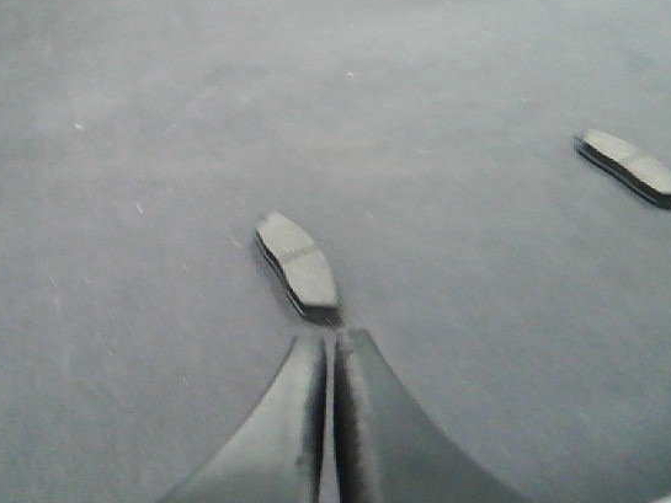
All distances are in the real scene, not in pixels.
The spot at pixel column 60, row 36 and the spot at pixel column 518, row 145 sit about 527 millimetres from each other.
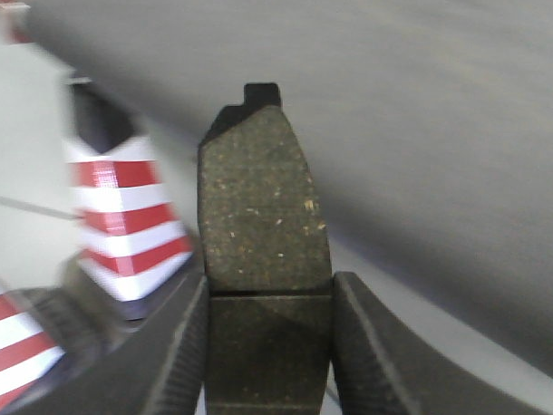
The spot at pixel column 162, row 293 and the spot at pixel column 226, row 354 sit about 1061 millimetres from each other.
